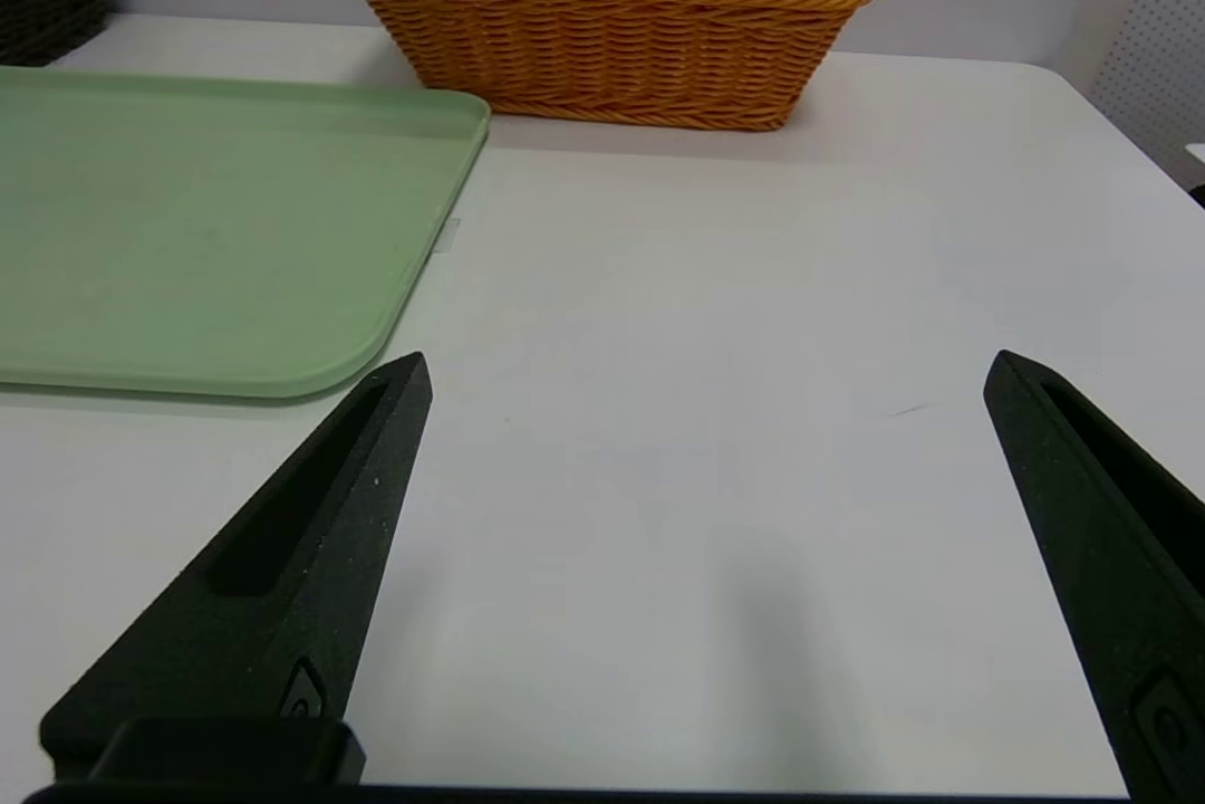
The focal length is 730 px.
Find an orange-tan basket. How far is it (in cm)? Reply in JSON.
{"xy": [654, 63], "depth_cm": 40.7}
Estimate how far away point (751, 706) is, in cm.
18.2
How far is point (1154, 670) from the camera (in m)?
0.081
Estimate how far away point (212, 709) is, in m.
0.065
